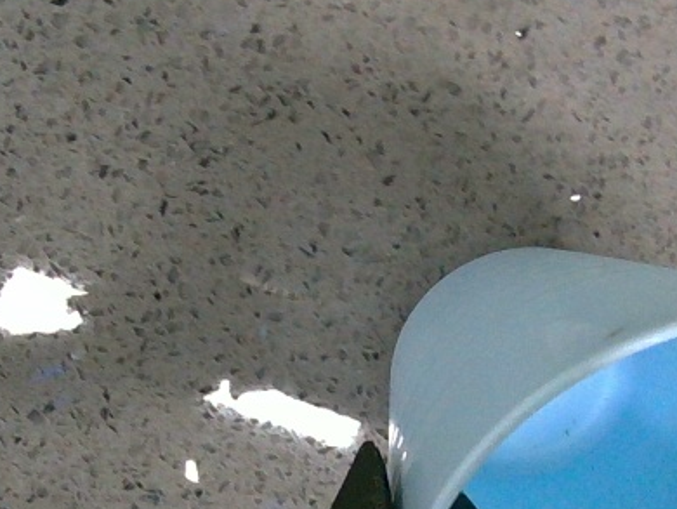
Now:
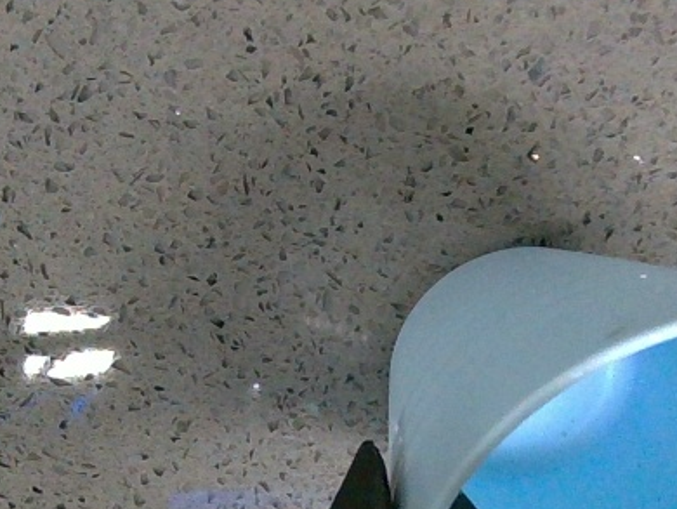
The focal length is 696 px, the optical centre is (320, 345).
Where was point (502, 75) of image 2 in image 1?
out of view
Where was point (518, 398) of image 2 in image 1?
moved
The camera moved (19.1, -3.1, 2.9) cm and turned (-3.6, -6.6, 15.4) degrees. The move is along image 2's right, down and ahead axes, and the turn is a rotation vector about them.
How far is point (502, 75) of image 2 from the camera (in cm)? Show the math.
Same point in image 1: out of view, so can't triangulate
Estimated depth ≈ 14.7 cm
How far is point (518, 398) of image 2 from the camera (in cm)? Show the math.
Same point in image 1: it moved, so can't triangulate
Estimated depth ≈ 7.2 cm
